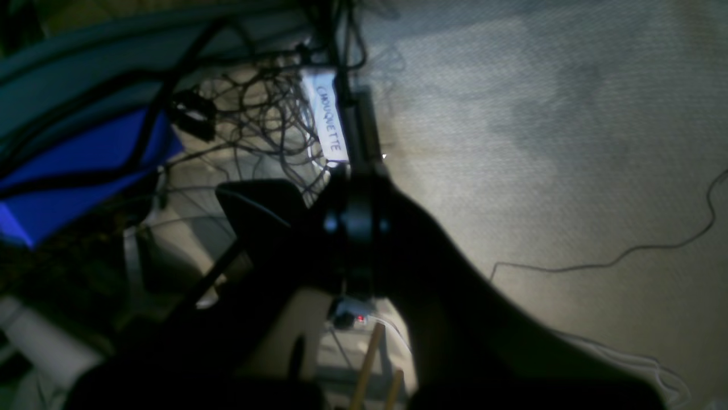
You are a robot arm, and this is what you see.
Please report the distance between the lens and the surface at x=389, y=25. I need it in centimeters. 54.6 centimeters
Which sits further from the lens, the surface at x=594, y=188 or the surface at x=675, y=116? The surface at x=594, y=188
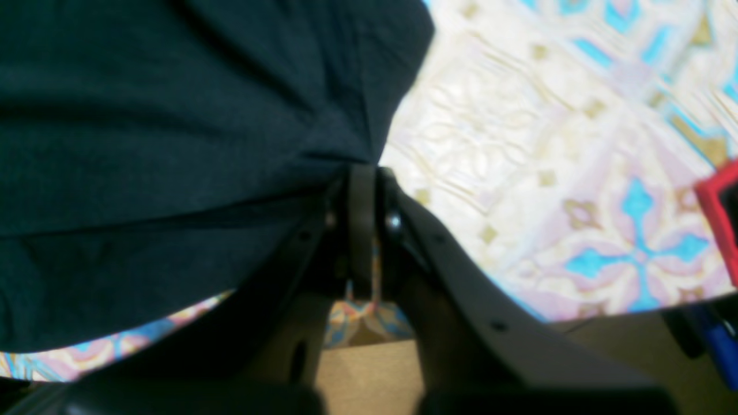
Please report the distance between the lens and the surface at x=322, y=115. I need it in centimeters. 12.5 centimeters
